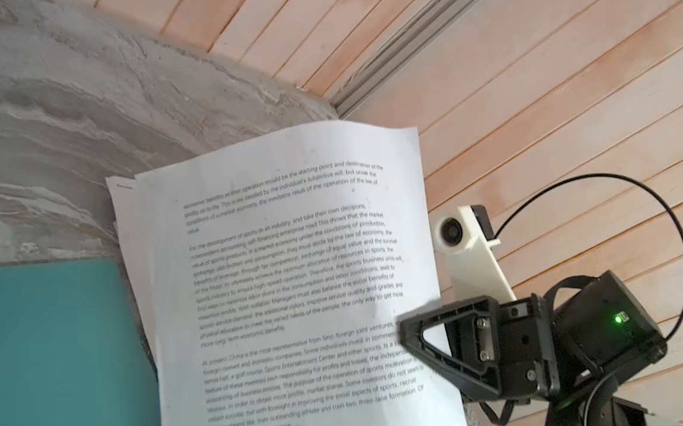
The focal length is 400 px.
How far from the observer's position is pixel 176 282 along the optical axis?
280mm

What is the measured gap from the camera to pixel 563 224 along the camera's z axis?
605 millimetres

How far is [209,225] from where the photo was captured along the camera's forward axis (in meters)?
0.279

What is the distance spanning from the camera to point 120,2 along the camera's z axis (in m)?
0.498

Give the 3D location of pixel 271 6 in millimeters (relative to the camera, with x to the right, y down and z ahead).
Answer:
(-87, -255, 583)

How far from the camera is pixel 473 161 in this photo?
2.272ft

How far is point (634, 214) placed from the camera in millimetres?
549

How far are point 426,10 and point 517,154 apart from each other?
11.08 inches

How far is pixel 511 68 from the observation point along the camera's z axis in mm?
655

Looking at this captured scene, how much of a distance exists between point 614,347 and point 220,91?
512 mm

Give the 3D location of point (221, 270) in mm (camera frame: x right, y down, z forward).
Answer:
(-75, 36, 269)

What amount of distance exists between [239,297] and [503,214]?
1.749ft

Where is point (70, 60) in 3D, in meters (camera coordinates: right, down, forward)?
(-0.234, -0.123, 0.411)

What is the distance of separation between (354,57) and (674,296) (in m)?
0.640

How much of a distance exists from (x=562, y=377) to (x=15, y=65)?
1.634 ft

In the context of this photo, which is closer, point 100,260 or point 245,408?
point 245,408

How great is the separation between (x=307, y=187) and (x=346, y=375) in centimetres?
11.2

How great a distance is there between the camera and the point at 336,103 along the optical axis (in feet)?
2.629

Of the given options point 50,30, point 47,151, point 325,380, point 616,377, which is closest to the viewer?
point 325,380

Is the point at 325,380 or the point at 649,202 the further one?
the point at 649,202

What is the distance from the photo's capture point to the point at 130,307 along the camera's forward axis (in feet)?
1.069

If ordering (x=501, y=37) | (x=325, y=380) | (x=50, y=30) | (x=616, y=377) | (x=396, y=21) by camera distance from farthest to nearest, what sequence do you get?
(x=396, y=21) → (x=501, y=37) → (x=50, y=30) → (x=616, y=377) → (x=325, y=380)

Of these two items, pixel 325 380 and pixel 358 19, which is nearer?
pixel 325 380
